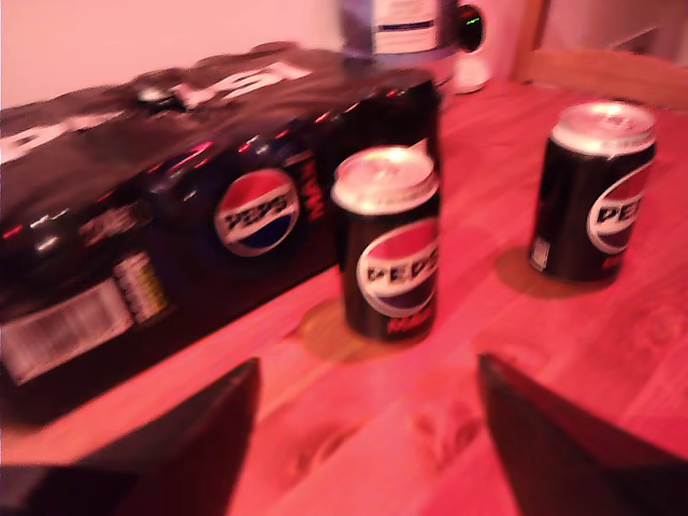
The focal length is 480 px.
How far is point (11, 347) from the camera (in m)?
0.261
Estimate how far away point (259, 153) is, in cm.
32.3
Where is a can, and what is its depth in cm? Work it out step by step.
Pixel: (600, 147)
Edges: (564, 278), (614, 103)
Apparent span = √((614 − 564)² + (278 − 103)²) = 182 px
Real span ≈ 12.1 cm
Depth = focal length × real span / apparent span = 480 × 12.1 / 182 = 31.9 cm
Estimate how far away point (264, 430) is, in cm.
27.8
